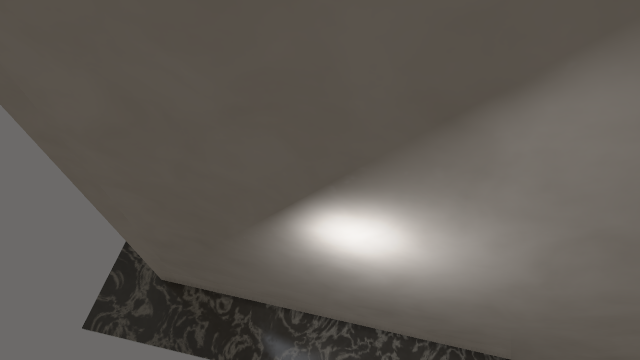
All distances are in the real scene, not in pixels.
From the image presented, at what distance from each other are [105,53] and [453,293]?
1.796 meters

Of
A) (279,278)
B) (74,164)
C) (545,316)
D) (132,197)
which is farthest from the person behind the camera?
(279,278)

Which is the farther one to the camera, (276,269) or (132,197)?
(276,269)

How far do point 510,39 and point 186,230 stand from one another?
172.8 cm

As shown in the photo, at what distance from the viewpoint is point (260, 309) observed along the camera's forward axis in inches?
116.23

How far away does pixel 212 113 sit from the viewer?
1.185m

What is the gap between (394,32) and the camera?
828 mm

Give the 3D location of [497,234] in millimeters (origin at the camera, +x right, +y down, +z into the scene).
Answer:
(632, 194, 1426)

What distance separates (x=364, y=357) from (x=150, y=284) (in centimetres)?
166.6

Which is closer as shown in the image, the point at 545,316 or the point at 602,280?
the point at 602,280

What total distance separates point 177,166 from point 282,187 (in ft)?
1.331

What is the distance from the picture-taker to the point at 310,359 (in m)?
2.788

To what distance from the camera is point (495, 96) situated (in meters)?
0.912

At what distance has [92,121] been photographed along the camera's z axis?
1.361 metres

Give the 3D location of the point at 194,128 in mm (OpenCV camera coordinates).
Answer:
(-398, -163, 1269)

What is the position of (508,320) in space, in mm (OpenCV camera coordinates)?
(1020, 760, 2165)

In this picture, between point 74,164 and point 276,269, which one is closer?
point 74,164

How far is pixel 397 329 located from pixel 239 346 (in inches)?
43.93

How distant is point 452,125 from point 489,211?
44.0cm

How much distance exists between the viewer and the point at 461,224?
1.420m

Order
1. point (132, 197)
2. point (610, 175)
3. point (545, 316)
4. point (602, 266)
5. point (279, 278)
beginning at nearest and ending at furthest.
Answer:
point (610, 175) → point (602, 266) → point (132, 197) → point (545, 316) → point (279, 278)

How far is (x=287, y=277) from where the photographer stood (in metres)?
2.345

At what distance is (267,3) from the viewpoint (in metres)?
0.833
